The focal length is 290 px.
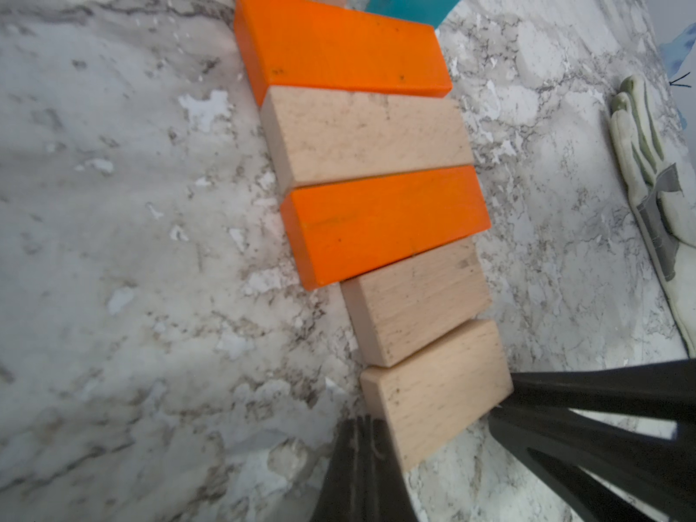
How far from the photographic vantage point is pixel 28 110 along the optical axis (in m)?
0.073

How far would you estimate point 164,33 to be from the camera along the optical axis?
0.090m

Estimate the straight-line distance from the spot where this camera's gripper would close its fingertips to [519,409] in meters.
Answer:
0.064

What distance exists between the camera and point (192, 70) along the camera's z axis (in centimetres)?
9.3

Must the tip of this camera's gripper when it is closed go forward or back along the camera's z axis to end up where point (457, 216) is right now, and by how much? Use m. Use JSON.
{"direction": "forward", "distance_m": 0.027}

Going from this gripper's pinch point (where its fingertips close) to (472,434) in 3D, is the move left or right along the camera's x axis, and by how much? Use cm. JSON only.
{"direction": "right", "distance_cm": 5.1}

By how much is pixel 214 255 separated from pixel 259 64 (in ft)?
0.184

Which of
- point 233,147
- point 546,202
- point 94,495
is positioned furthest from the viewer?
point 546,202

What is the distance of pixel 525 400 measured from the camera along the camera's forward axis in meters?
0.118

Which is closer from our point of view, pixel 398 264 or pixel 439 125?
pixel 398 264

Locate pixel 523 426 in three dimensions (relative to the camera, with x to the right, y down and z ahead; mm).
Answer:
(65, 57, 106)

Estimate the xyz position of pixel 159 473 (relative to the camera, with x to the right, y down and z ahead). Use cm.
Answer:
(-4.7, 4.9, 7.3)

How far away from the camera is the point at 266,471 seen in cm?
8.5

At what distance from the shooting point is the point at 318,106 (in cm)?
9.6

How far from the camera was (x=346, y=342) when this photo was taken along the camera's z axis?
0.104m

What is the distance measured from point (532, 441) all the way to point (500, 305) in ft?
0.197

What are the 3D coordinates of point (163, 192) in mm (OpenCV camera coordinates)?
(-51, -18, 84)

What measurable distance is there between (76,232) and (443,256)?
11.2cm

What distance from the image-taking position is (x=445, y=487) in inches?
4.46

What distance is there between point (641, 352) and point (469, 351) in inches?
8.69

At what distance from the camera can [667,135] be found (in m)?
0.368

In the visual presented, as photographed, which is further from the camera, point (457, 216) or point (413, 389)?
point (457, 216)

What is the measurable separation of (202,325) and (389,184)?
2.91 inches

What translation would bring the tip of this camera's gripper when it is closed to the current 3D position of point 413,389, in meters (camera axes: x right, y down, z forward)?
(0.019, -0.011, 0.002)

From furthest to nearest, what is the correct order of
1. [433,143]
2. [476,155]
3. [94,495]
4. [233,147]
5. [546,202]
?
[546,202] > [476,155] > [433,143] > [233,147] > [94,495]

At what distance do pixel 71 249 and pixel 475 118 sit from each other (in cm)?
18.1
